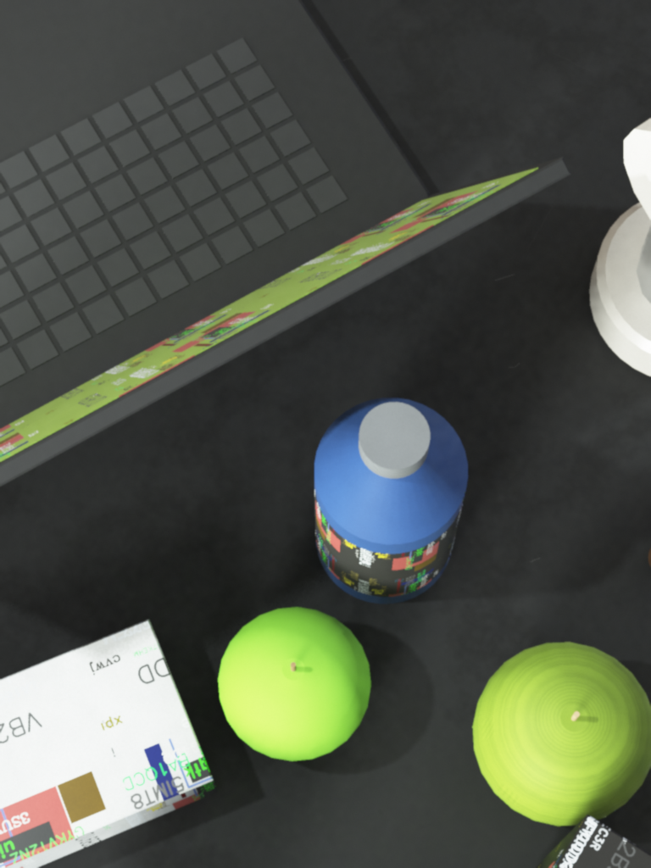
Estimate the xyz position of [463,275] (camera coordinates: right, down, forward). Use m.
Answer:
(0.072, -0.083, 1.010)

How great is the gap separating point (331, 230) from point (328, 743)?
0.27 m

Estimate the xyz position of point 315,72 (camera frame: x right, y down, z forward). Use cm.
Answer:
(-0.5, -19.4, 103.5)

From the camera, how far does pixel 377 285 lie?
100.9 cm

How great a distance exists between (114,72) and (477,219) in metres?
0.31

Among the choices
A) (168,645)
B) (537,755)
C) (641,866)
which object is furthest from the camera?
(168,645)

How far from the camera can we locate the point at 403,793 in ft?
3.03

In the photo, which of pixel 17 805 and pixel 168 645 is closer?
pixel 17 805

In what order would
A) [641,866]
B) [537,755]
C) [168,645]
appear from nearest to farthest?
[641,866] → [537,755] → [168,645]

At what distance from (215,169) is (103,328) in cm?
10.5

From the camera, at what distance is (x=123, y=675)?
904 millimetres

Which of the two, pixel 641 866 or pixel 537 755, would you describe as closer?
pixel 641 866

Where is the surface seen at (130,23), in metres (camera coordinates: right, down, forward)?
(-0.106, -0.222, 1.044)

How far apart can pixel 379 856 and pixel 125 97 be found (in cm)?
41.8

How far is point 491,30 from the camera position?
105.6cm

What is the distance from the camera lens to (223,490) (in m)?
0.97

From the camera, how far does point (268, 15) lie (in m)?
1.05

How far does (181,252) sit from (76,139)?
8.6 cm

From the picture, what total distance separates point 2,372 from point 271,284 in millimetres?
144

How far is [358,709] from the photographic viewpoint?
35.10 inches

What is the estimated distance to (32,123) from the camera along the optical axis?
1025 millimetres

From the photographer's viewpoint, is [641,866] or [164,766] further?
[164,766]

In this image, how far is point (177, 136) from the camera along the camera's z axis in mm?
1022
